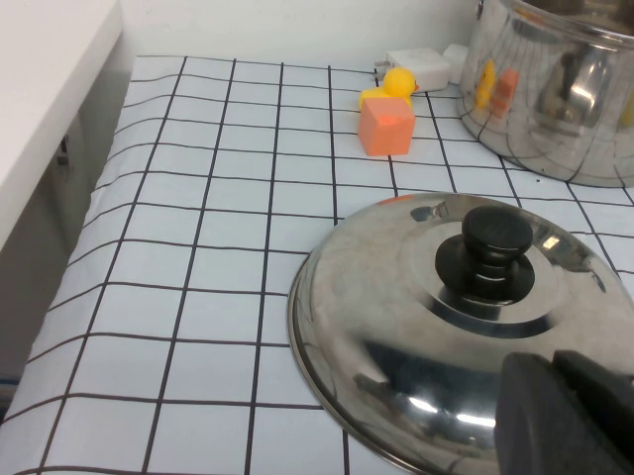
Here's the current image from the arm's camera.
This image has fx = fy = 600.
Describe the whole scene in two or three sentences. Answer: A shiny round lid with a black knob lies on a white surface marked with a grid of black lines. Behind it are an orange block, a yellow toy-like object, a small white object and part of a large shiny pot. Part of a dark gripper shows in the bottom right corner.
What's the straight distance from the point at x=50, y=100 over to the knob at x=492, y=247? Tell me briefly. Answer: Around 34.8 centimeters, point to point.
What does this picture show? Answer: It shows a lid, a pot and a few small colorful objects on a white surface with a black grid pattern.
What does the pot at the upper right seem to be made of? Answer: It seems to be made of shiny metal.
